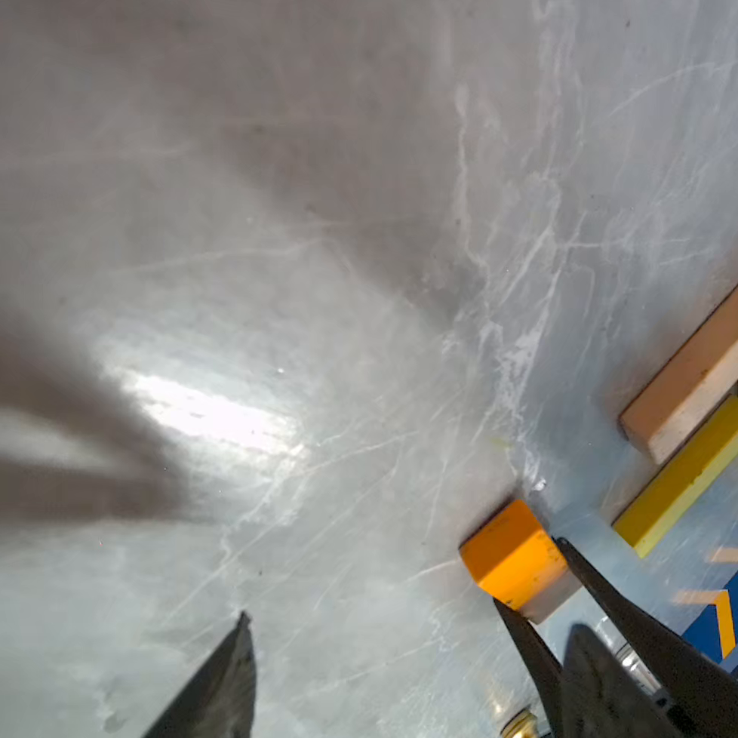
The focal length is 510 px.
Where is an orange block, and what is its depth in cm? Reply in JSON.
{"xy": [513, 558], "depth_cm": 17.6}
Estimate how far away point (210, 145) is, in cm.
7.0
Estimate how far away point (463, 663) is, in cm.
24.3
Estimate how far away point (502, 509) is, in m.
0.18
